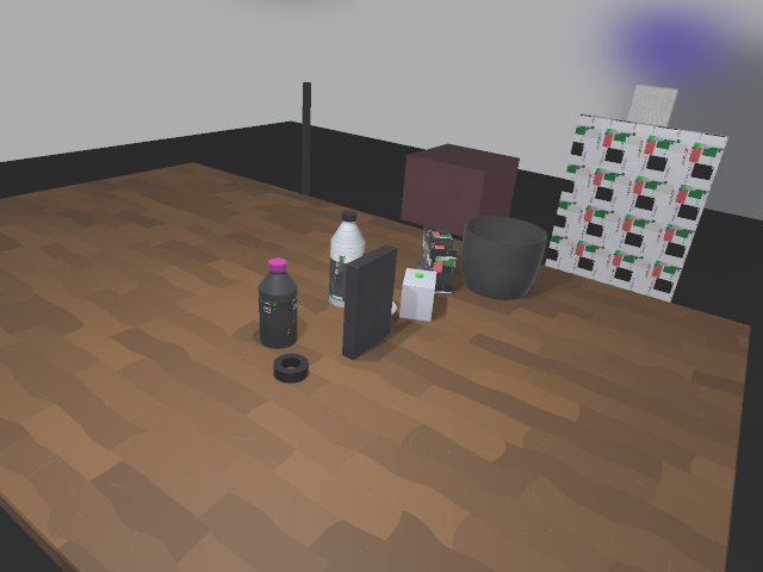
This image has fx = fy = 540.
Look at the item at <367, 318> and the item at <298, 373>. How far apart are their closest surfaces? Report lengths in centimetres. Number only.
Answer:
7.1
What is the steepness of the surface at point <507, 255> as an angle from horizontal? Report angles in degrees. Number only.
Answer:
89
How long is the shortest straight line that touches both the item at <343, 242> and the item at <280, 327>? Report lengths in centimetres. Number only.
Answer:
13.2
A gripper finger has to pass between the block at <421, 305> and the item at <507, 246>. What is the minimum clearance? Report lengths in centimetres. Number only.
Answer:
10.1
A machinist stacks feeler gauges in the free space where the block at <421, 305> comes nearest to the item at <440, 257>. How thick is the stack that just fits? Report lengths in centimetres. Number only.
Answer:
4.4
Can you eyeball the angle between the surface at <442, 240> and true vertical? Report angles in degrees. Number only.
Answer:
90
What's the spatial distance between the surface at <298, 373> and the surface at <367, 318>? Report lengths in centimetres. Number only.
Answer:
15.3
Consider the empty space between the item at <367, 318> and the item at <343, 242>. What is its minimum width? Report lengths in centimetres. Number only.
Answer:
9.9
